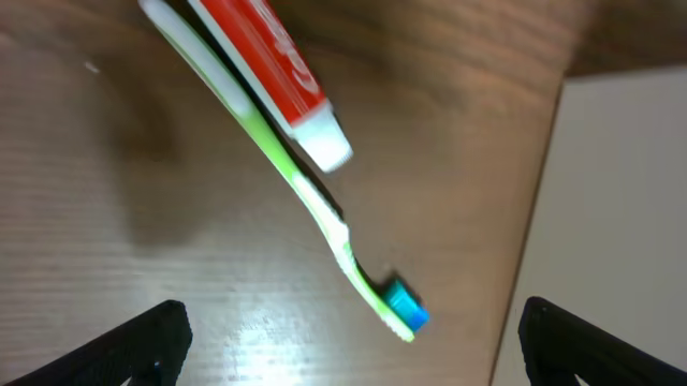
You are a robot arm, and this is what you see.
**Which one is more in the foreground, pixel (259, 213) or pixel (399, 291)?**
Pixel (259, 213)

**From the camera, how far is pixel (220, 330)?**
About 15.7 centimeters

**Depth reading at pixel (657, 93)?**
About 14.9 centimeters

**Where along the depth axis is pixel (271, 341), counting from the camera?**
About 16.6 centimeters

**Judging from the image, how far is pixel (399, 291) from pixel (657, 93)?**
About 14.4 centimeters

